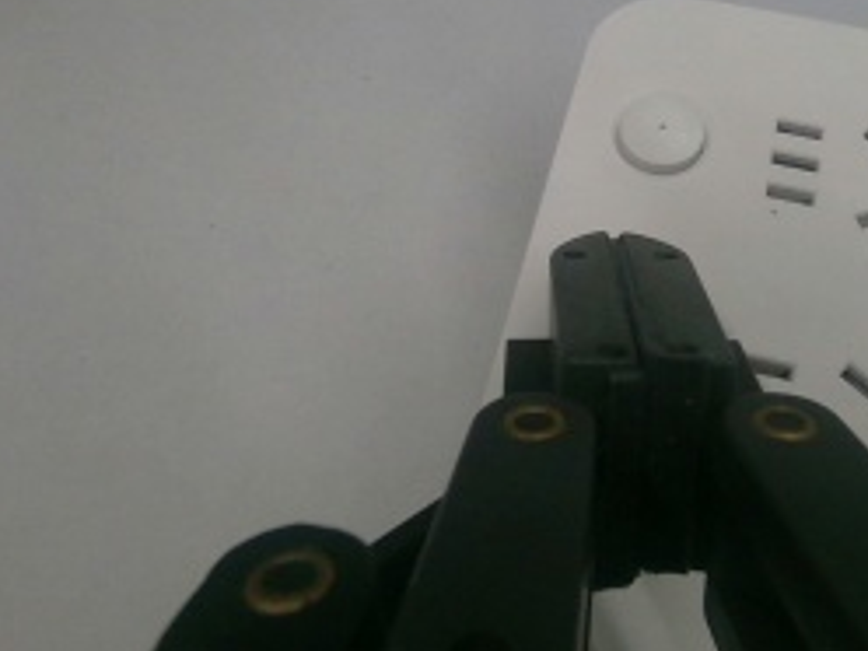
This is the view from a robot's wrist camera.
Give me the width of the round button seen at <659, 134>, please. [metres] 0.014
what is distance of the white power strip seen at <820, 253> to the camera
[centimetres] 11.8
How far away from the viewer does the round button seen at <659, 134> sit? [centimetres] 12.5
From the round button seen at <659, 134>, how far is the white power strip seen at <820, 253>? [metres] 0.032
